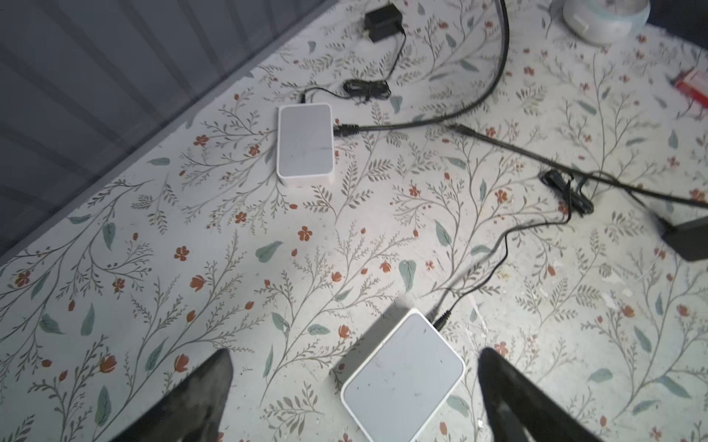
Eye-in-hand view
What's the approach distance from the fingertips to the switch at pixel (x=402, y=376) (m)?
0.082m
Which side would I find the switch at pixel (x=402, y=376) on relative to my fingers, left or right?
right
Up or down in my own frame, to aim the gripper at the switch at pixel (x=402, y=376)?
down
